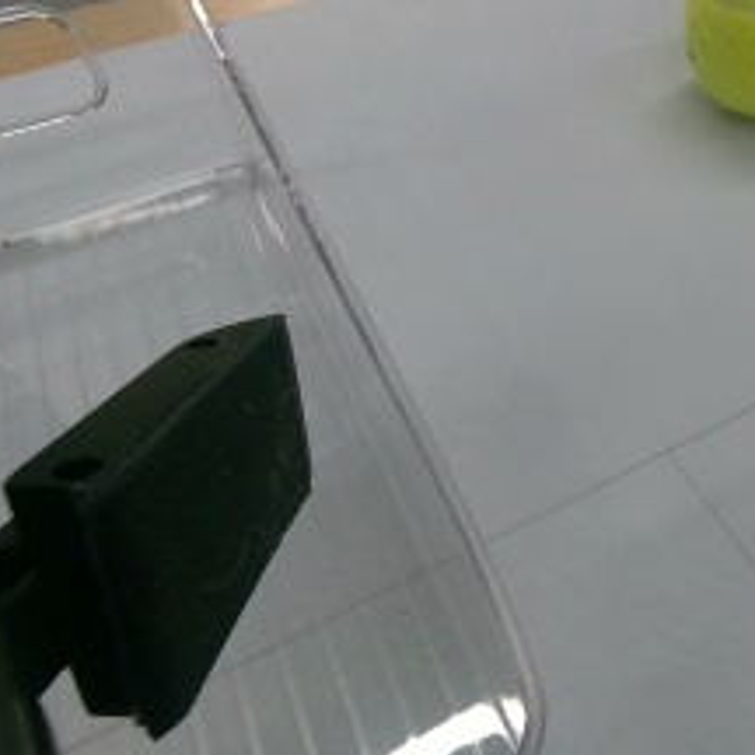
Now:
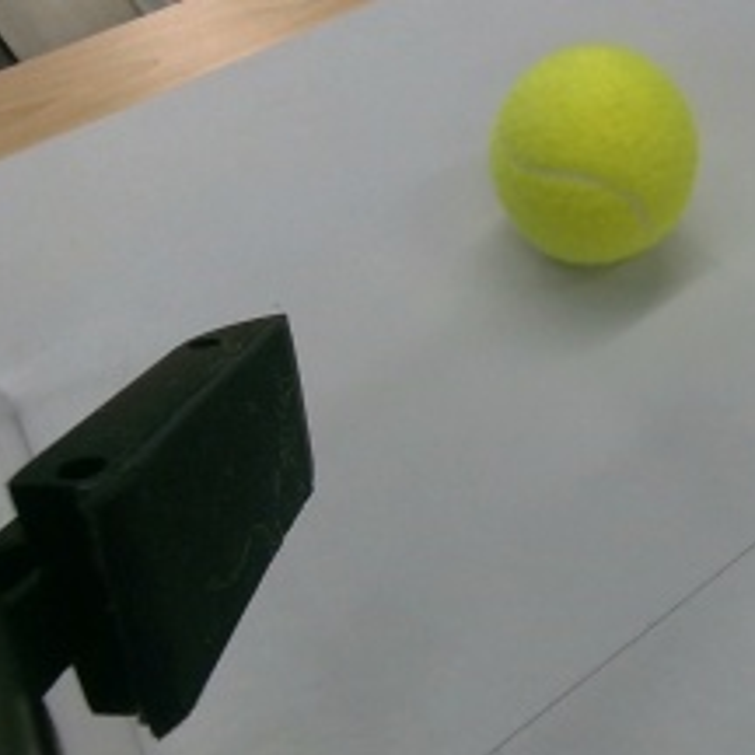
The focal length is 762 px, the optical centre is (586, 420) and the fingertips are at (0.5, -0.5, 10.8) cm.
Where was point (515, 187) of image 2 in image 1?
[712, 24]
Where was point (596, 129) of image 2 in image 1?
out of view
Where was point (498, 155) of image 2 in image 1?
[701, 0]
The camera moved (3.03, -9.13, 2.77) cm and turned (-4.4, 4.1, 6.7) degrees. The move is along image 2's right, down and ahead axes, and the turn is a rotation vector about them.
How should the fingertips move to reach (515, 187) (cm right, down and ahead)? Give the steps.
Match in image 1: (712, 24)
Lens distortion: small
Without the rotation = (712, 24) rotated by (4.4, -4.1, -6.7) degrees = (609, -60)
Shift in y = -60 − 187 = -247 px
Pixels from centre = -60 − 420 = -480 px
Depth = (focal length × move down − pixels from centre × move ahead) ÷ shift = (762 × (-9.13) − (-480) × 2.77) ÷ (-247) = (-6957.06 − (-1329.6)) ÷ (-247) = -5627.46 ÷ (-247) = 22.8 cm
Right of the camera = (x − centre x) × depth ÷ focal length = (515 − 586) × 22.8 ÷ 762 = -2.1 cm
Down from the camera = (y − centre y) × depth ÷ focal length = (187 − 420) × 22.8 ÷ 762 = -7.0 cm
From the fingertips = (right, down, depth) − fingertips = (-2.1, -7.0, 22.8) − (0.5, -0.5, 10.8) = (-2.6, -6.5, 12.0) cm
Would closing now pinch that exact spot? no
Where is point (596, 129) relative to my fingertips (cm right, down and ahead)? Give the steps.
Match in image 1: out of view, so can't triangulate
Depth by eye ≈ 21.2 cm
Right of the camera = (x − centre x) × depth ÷ focal length = (596 − 586) × 21.2 ÷ 762 = 0.3 cm
Down from the camera = (y − centre y) × depth ÷ focal length = (129 − 420) × 21.2 ÷ 762 = -8.1 cm
From the fingertips = (right, down, depth) − fingertips = (0.3, -8.1, 21.2) − (0.5, -0.5, 10.8) = (-0.2, -7.6, 10.4) cm
Would closing now pinch that exact spot? no
